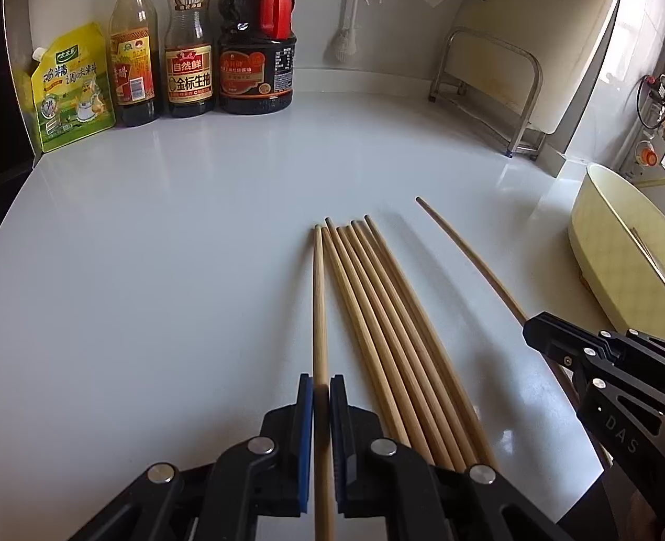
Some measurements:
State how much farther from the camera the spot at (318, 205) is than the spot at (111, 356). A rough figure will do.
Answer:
11 centimetres
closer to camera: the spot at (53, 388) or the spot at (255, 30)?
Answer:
the spot at (53, 388)
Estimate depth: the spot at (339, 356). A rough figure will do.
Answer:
16 centimetres
